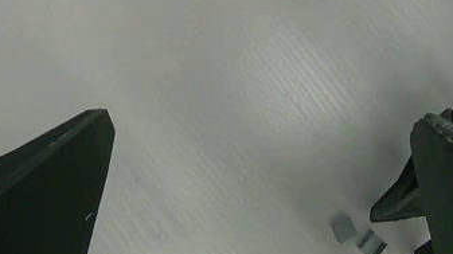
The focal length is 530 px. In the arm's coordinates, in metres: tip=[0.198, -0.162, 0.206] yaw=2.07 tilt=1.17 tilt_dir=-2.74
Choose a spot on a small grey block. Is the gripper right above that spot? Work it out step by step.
Small grey block: at (343, 226)
Where the gripper would land: (194, 176)
Error right in the image ≈ 0.098 m
Error up in the image ≈ -0.031 m
Image right, in the arm's axes = (cos(yaw), sin(yaw)) = (cos(2.07), sin(2.07)) = (-0.479, 0.878)
Image up, in the arm's axes = (-sin(yaw), cos(yaw)) = (-0.878, -0.479)
Move = error right * image right + error up * image up = 0.098 * (-0.479, 0.878) + (-0.031) * (-0.878, -0.479) = (-0.020, 0.101) m
Goal = tip + move = (0.198, -0.162) + (-0.020, 0.101) = (0.178, -0.061) m
Distance to move = sqrt((-0.020)^2 + 0.101^2) = 0.103 m
Lined up (within 0.02 m)? 0.103 >= 0.02, so no
